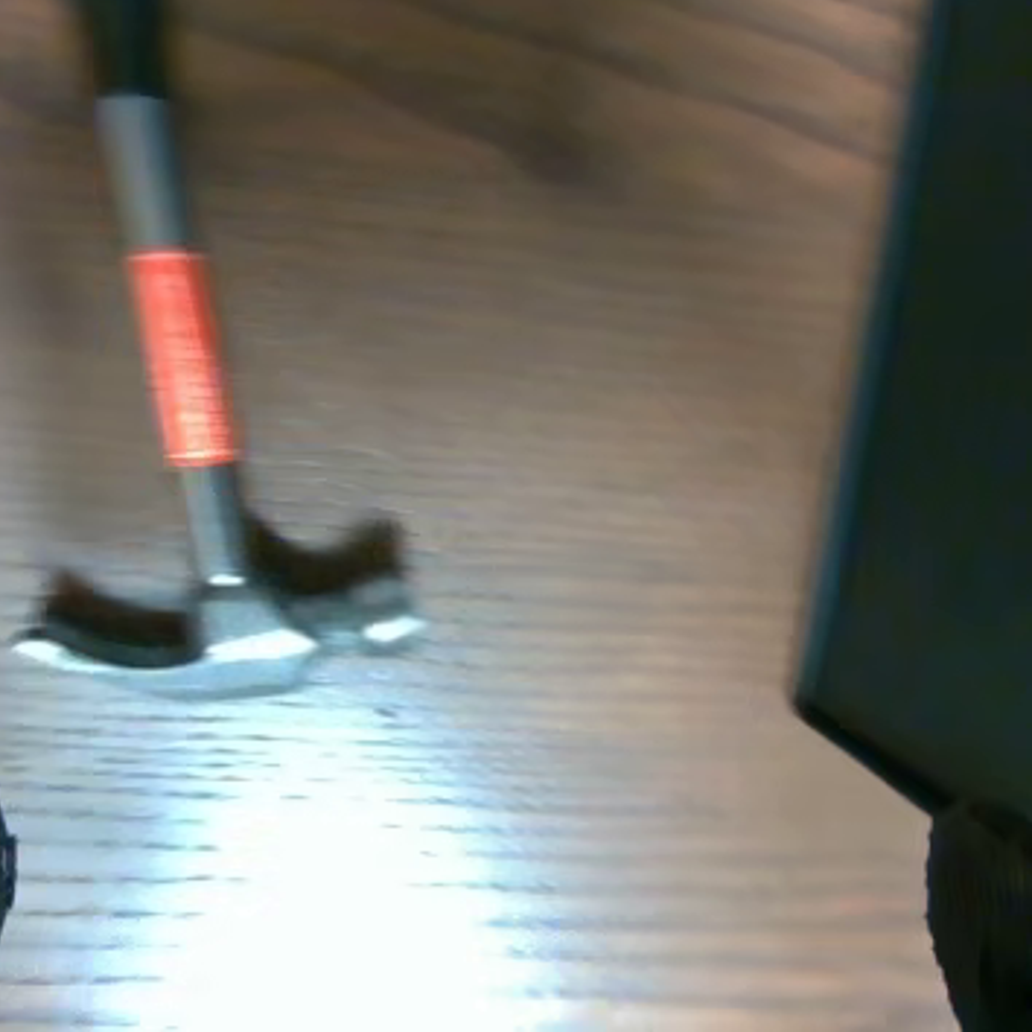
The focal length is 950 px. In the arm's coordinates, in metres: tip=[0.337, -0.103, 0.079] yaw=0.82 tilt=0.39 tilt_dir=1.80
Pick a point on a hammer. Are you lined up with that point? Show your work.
Hammer: at (237, 648)
Spot straight below the gripper: (373, 644)
Offset right in the image ≈ -0.023 m
Offset up in the image ≈ 0.000 m
Image right, in the arm's axes = (cos(yaw), sin(yaw)) = (cos(0.82), sin(0.82)) = (0.682, 0.731)
Image up, in the arm's axes = (-sin(yaw), cos(yaw)) = (-0.731, 0.682)
Move = offset right × image right + offset up × image up = -0.023 × (0.682, 0.731) + 0.000 × (-0.731, 0.682) = (-0.016, -0.017) m
Goal = tip + move = (0.337, -0.103) + (-0.016, -0.017) = (0.321, -0.120) m
Length of the move = √((-0.016)² + (-0.017)²) = 0.023 m
Lined up (within 0.02 m)? 0.023 ≥ 0.02, so no
